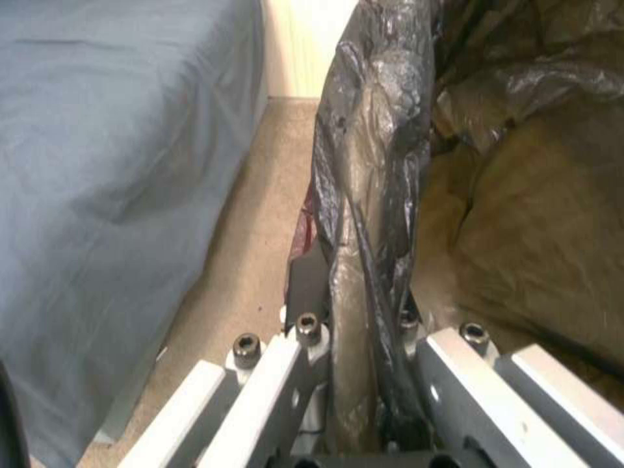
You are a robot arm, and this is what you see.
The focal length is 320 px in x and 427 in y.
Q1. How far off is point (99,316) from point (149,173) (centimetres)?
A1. 14.7 centimetres

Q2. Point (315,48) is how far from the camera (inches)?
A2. 34.9 inches

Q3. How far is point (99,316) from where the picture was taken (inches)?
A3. 13.6 inches

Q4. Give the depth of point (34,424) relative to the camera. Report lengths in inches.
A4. 11.7 inches

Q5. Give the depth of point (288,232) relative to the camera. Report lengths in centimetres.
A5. 71.4 centimetres

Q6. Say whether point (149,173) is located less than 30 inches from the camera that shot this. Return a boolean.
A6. true

